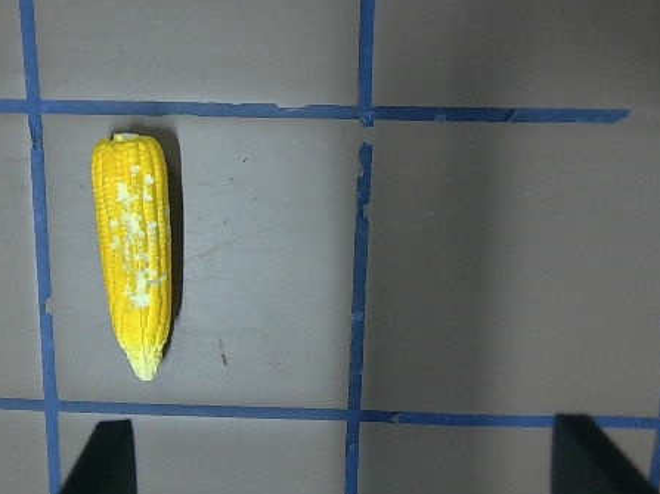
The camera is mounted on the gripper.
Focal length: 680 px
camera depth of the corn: 46 centimetres.
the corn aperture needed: 5 centimetres.
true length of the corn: 18 centimetres.
